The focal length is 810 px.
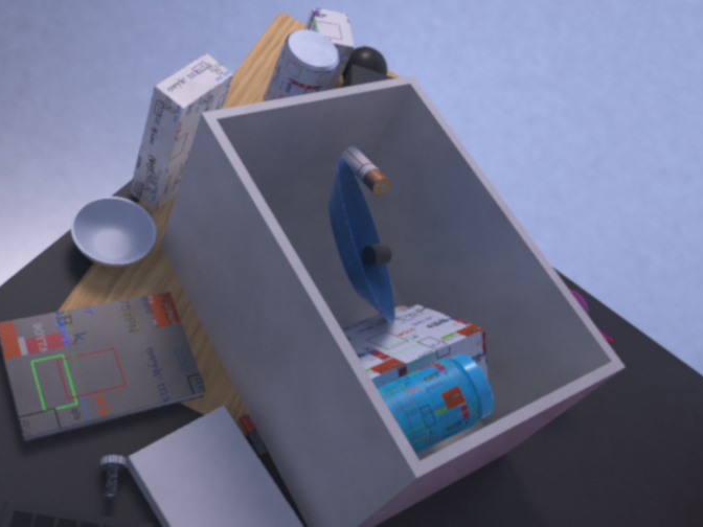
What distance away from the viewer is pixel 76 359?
0.791 m

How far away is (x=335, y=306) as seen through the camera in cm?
95.3

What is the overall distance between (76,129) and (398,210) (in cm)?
121.4

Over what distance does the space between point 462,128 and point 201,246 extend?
1.722 metres

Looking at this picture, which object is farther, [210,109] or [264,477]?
[210,109]

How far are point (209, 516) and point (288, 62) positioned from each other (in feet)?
1.842

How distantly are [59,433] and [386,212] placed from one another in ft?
1.461

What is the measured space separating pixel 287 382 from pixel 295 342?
53mm

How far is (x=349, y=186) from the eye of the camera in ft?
2.845

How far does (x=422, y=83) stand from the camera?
8.141ft

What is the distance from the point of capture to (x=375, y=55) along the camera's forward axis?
113.9cm

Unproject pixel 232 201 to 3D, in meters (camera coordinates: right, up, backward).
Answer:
(-0.109, 0.057, -0.744)

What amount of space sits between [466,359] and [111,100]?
1.540 m

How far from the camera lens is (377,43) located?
2.511m

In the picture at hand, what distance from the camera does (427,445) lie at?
2.264 ft

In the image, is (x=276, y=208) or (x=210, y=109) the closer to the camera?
(x=210, y=109)

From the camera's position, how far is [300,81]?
1028 mm

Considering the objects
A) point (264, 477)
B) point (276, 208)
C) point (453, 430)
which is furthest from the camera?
point (276, 208)

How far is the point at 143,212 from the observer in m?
0.896

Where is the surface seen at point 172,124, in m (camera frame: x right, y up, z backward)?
(-0.184, 0.142, -0.828)

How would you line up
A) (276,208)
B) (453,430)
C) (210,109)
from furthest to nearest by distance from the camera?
(276,208)
(210,109)
(453,430)

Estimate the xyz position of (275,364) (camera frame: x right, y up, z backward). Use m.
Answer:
(-0.071, -0.095, -0.760)
